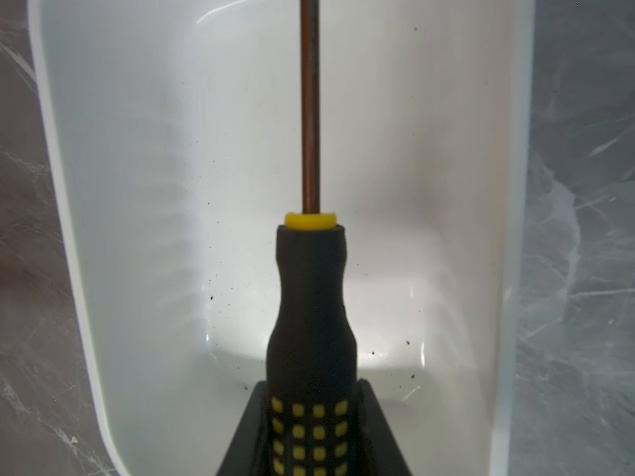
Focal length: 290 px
- I'd like to know the distance between the point at x=360, y=211 and the point at x=66, y=307. Use cm.
- 22.8cm.
- Give the depth of the point at x=6, y=329 relative to the camera. Use cm.
- 23.9cm.
- What distance separates the point at x=205, y=213 from the camera, in cm?
- 16.9cm.
